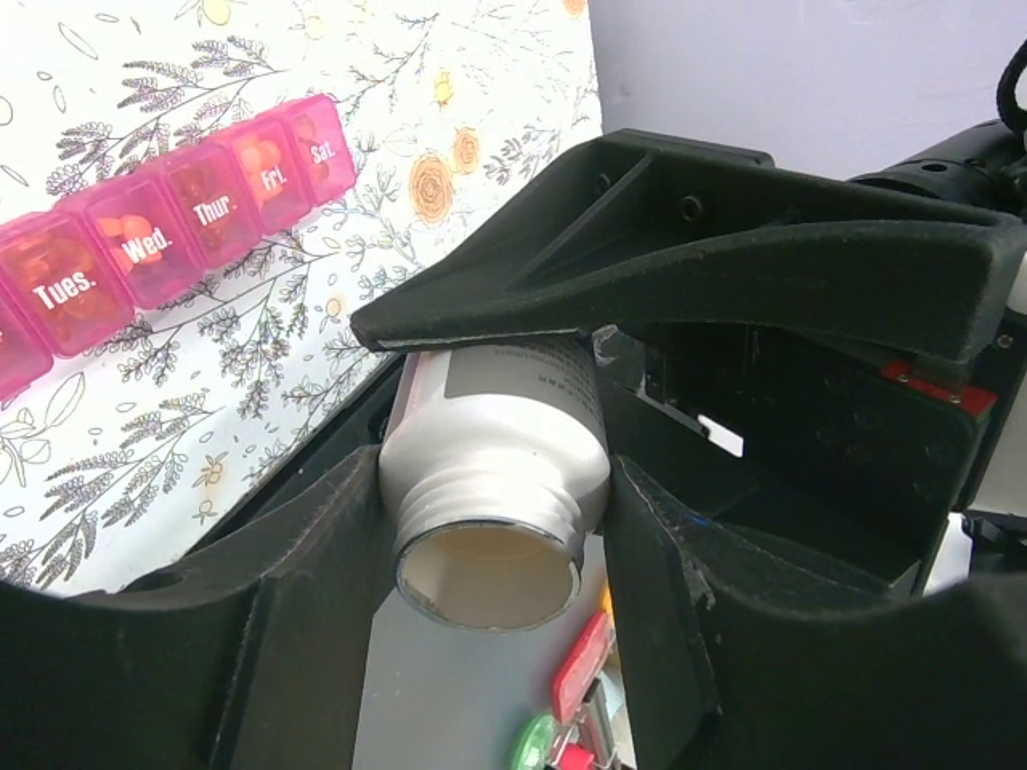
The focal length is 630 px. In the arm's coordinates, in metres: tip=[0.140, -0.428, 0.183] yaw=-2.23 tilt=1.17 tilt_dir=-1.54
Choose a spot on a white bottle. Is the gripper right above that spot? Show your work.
White bottle: pixel (493, 466)
Where the gripper would land: (111, 385)
Gap right in the picture ≈ -0.027 m, ignoring height (the point only appears right of the landing spot because of the viewpoint)
Gap up in the picture ≈ 0.012 m, ignoring height (the point only appears below the landing spot because of the viewpoint)
Picture right, in the arm's axes = (cos(yaw), sin(yaw)) = (cos(-2.23), sin(-2.23)) = (-0.612, -0.790)
Picture up, in the arm's axes = (-sin(yaw), cos(yaw)) = (0.790, -0.612)
Move = gap right * picture right + gap up * picture up = -0.027 * (-0.612, -0.790) + 0.012 * (0.790, -0.612) = (0.026, 0.014) m
Goal = tip + move = (0.140, -0.428) + (0.026, 0.014) = (0.166, -0.414) m
Distance to move = sqrt(0.026^2 + 0.014^2) = 0.030 m
Lined up (within 0.02 m)? 0.030 >= 0.02, so no
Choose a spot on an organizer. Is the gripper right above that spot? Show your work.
Organizer: pixel (125, 244)
Where the gripper would land: (111, 385)
Gap right in the picture ≈ -0.002 m
Gap up in the picture ≈ 0.050 m
Picture right, in the arm's axes = (cos(yaw), sin(yaw)) = (cos(-2.23), sin(-2.23)) = (-0.612, -0.790)
Picture up, in the arm's axes = (-sin(yaw), cos(yaw)) = (0.790, -0.612)
Move = gap right * picture right + gap up * picture up = -0.002 * (-0.612, -0.790) + 0.050 * (0.790, -0.612) = (0.041, -0.029) m
Goal = tip + move = (0.140, -0.428) + (0.041, -0.029) = (0.181, -0.457) m
Distance to move = sqrt(0.041^2 + (-0.029)^2) = 0.050 m
Lined up (within 0.02 m)? 0.050 >= 0.02, so no
